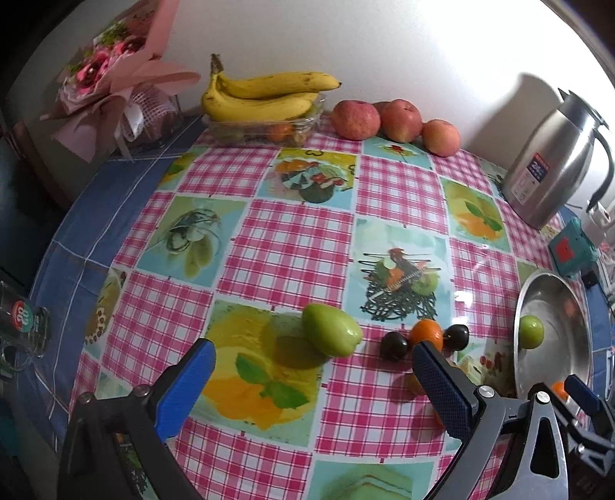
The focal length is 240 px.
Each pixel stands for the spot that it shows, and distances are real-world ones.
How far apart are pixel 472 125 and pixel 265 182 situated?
0.41 metres

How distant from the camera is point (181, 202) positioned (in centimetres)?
27.5

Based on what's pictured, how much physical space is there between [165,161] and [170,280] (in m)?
0.25

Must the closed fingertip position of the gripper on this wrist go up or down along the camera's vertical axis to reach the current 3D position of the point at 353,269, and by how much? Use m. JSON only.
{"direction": "up", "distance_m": 0.037}

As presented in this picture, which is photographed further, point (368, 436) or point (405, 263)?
point (405, 263)

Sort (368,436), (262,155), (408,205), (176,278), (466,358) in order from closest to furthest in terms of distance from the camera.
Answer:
(368,436) < (466,358) < (176,278) < (408,205) < (262,155)

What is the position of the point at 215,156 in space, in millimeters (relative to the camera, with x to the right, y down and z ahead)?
(-152, -180, 318)

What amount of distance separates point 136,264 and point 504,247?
492 millimetres

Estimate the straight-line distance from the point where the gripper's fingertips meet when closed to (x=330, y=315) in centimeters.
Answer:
5.2

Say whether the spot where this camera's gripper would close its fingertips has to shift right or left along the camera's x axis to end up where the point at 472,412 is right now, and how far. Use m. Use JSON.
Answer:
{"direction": "right", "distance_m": 0.054}

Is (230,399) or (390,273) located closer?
(230,399)

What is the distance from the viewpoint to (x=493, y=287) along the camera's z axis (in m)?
0.23

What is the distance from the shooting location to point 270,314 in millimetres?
213

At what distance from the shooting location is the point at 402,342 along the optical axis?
0.18 m

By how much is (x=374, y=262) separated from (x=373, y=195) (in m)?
0.10

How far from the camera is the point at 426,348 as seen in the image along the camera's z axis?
0.10m

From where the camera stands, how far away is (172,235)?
0.824ft

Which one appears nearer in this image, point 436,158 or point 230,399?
point 230,399

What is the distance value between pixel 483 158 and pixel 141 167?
68.9 centimetres

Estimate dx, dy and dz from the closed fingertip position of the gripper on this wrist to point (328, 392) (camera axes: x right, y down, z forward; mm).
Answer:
(15, 69, 52)

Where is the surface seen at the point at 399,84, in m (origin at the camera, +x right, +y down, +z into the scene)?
(0.156, -0.330, 0.300)

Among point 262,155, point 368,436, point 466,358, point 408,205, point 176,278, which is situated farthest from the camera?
point 262,155

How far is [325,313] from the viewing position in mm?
182

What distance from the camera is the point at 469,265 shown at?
0.24 m

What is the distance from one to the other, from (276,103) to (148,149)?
28.8 cm

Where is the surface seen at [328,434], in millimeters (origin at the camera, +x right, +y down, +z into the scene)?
(14, 138, 164)

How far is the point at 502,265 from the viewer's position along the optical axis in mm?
243
